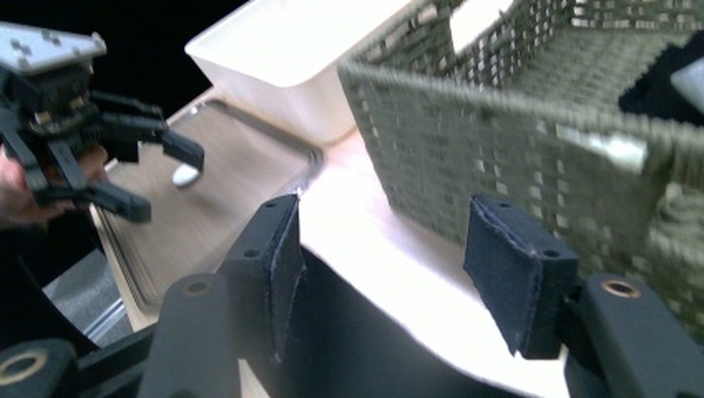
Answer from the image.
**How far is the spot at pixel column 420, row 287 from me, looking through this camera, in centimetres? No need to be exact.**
22 centimetres.

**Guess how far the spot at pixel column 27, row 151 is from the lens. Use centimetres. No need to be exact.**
25 centimetres.

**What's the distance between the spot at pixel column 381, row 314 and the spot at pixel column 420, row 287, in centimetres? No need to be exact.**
3 centimetres.

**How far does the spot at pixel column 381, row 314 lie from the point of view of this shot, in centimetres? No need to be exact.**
22 centimetres.

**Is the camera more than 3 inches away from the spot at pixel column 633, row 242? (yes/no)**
Yes.

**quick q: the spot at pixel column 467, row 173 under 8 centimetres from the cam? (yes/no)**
No.

